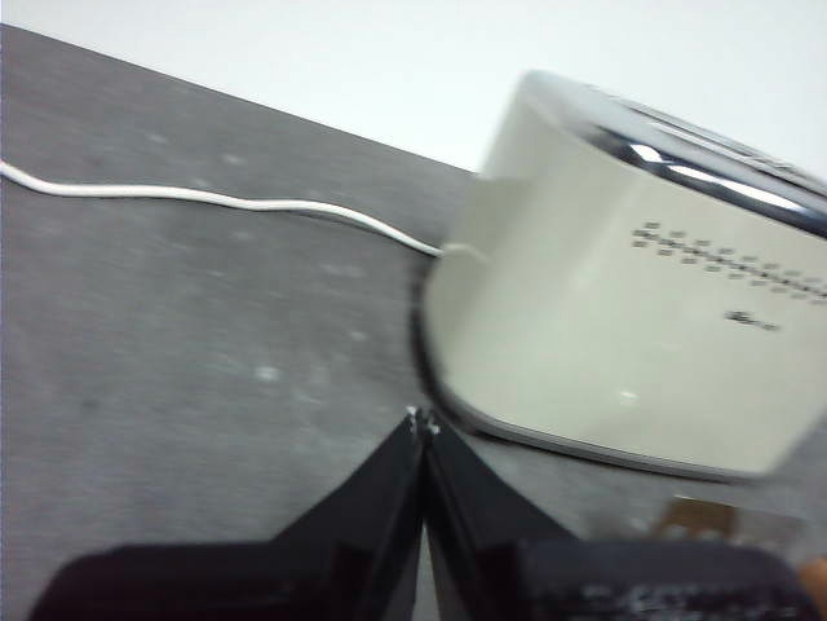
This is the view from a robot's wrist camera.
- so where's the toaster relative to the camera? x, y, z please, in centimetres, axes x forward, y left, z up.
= (27.4, -9.2, 0.6)
